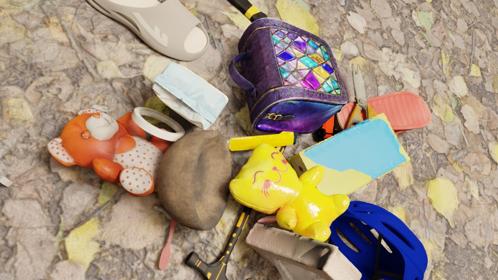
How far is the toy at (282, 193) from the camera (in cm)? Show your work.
Opposite edges: (249, 157), (343, 213)
Real span ~ 19.4 cm
Apparent span = sqrt((343 - 249)**2 + (213 - 157)**2) = 109 px
Focal length ~ 360 px
Depth = focal length * real span / apparent span = 360 * 19.4 / 109 = 64.1 cm
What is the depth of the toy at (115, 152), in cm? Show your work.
Opposite edges: (49, 141), (154, 188)
Real span ~ 18.6 cm
Apparent span = sqrt((154 - 49)**2 + (188 - 141)**2) = 115 px
Depth = focal length * real span / apparent span = 360 * 18.6 / 115 = 58.2 cm
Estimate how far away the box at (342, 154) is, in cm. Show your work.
Opposite edges: (297, 174), (389, 124)
Real span ~ 22.0 cm
Apparent span = sqrt((389 - 297)**2 + (174 - 124)**2) = 105 px
Depth = focal length * real span / apparent span = 360 * 22.0 / 105 = 75.4 cm
